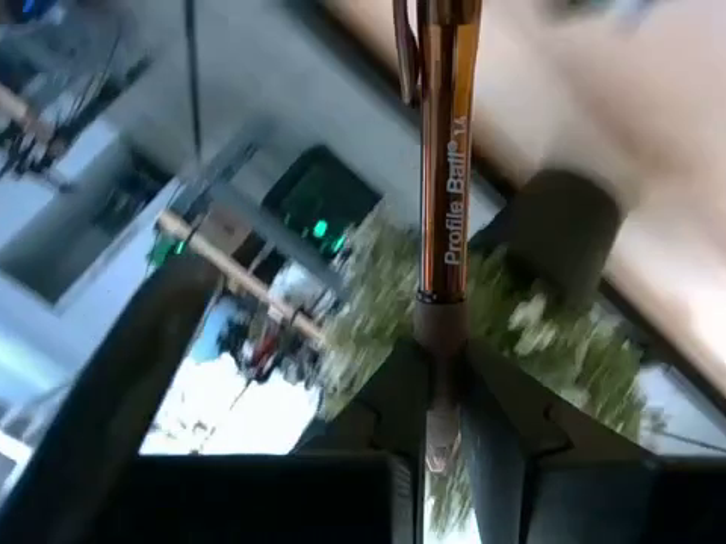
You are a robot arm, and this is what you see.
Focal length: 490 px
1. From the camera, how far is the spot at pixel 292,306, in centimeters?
288.7 centimeters
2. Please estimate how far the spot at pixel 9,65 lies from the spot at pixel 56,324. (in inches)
69.3 inches
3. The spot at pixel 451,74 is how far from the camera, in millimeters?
82 millimeters
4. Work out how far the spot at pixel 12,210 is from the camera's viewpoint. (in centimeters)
365.0 centimeters
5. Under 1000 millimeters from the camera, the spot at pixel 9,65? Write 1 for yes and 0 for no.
0
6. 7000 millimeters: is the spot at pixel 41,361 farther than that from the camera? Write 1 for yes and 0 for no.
0
